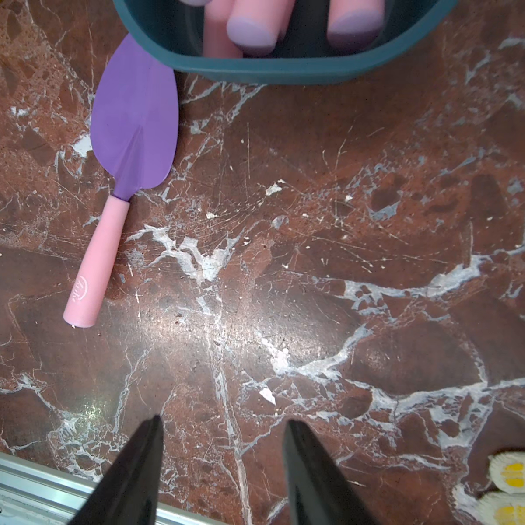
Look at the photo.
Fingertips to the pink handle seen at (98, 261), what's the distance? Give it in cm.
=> Around 17.6 cm
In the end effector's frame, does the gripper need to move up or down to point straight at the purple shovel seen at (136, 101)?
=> Up
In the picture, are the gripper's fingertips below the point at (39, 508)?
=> No
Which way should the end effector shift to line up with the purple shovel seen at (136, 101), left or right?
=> Left
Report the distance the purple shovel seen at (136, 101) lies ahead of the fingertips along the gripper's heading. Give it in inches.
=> Around 6.9 in
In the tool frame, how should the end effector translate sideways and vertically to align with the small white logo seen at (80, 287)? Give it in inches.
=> 4.4 in to the left / 1.2 in down
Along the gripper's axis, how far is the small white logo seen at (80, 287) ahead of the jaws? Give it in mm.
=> Around 137 mm
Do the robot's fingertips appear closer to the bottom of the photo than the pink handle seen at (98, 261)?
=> Yes
